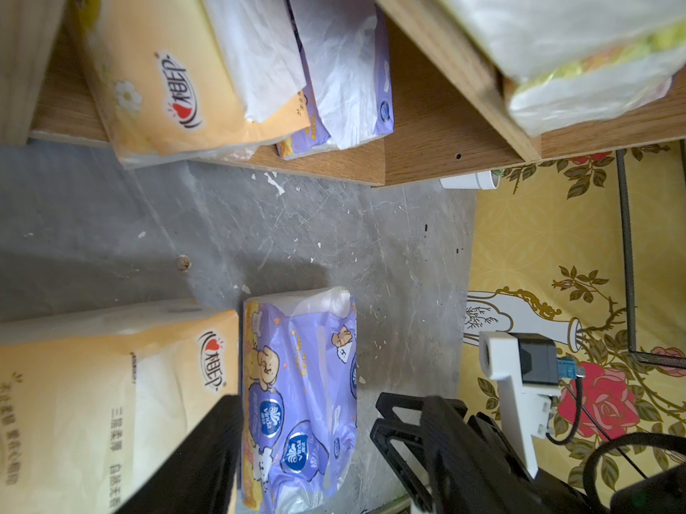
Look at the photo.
- Calculate the distance from the spot at pixel (274, 298) to the spot at pixel (91, 172). (in cm)
- 12.6cm
- Report the depth value at the spot at pixel (293, 237). (in cm)
- 25.8cm
- How far does the camera sit from the spot at pixel (22, 436) in cm?
- 9.4cm
- Q: distance between the spot at pixel (119, 372) and the spot at pixel (22, 436) in cm?
- 3.0cm
- Judging from the image, how far is the spot at pixel (563, 463) from the spot at pixel (279, 471) in cm?
- 64.0cm
- Checking: how far is the spot at pixel (119, 372) from my camera right now in cm?
- 11.2cm
- Who is nearer to the camera, the spot at pixel (91, 172) or the spot at pixel (279, 471)?
- The spot at pixel (91, 172)
